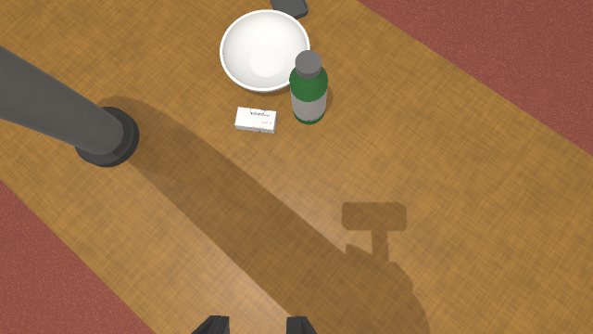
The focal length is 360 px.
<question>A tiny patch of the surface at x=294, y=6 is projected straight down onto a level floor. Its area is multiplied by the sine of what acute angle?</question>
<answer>About 90 degrees</answer>
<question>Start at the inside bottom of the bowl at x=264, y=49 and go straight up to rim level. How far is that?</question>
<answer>About 1.3 in</answer>
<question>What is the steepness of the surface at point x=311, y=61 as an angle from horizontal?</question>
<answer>About 0 degrees</answer>
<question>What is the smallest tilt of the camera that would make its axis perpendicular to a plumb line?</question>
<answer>About 76 degrees</answer>
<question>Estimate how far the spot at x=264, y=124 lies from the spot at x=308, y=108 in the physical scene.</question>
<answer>About 3.1 in</answer>
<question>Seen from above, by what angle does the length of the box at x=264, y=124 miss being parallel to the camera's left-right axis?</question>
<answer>About 8 degrees</answer>
